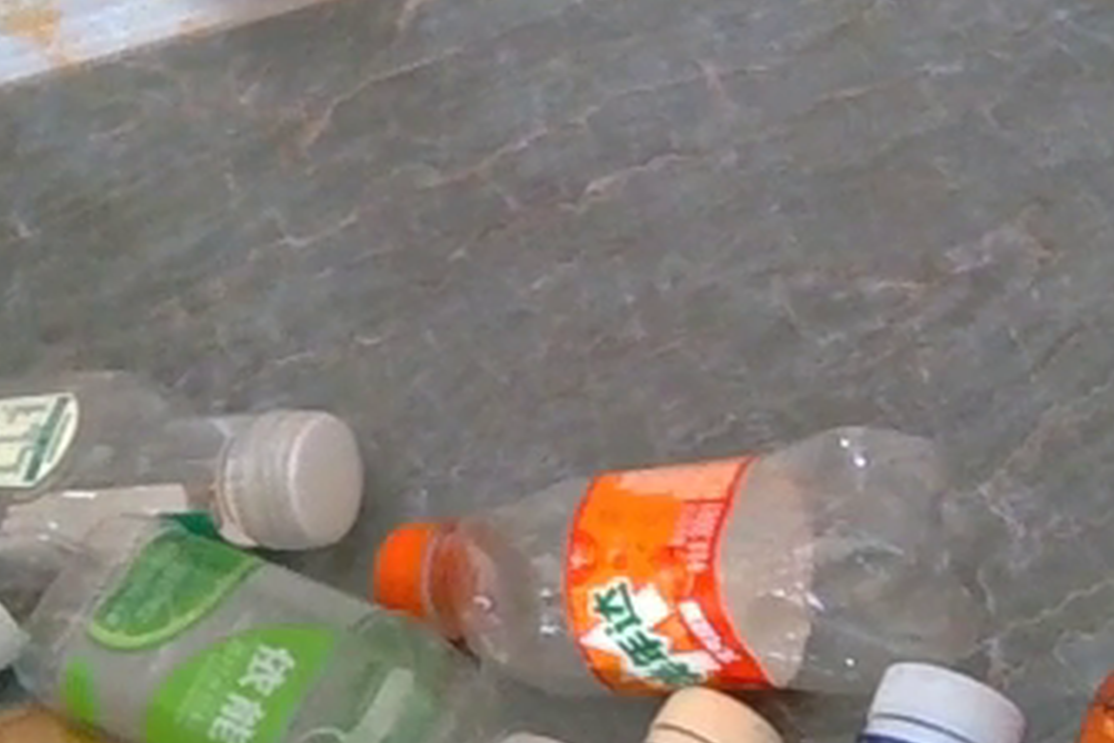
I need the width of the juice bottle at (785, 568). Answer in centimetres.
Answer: 5.1 cm
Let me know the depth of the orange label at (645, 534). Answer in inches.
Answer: 12.0 in
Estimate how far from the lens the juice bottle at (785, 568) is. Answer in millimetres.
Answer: 286 mm
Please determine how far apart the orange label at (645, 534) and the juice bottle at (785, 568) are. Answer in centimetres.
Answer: 3.6 cm
